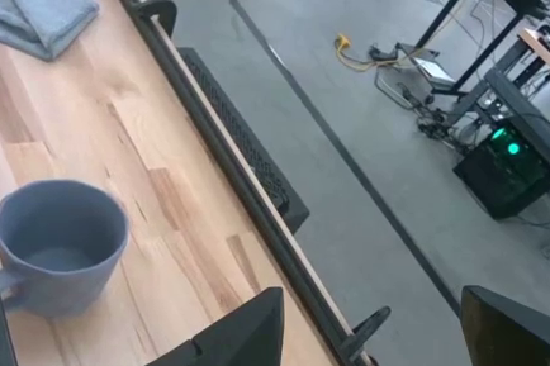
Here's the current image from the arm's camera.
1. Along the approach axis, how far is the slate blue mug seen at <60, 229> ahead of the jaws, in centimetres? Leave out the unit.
23.8
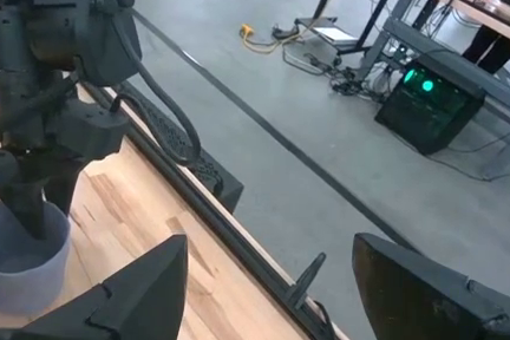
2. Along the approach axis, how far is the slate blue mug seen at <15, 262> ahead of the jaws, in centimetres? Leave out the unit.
25.2
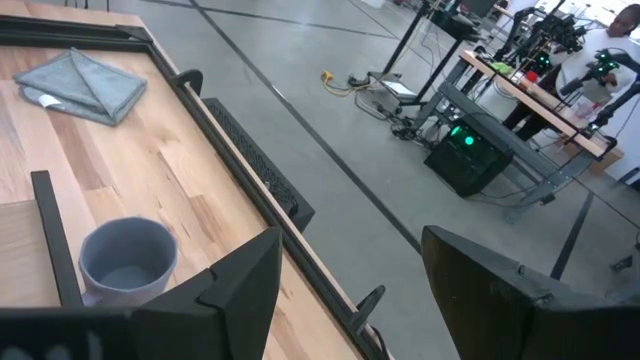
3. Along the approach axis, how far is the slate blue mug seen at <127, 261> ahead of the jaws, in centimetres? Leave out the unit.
23.0
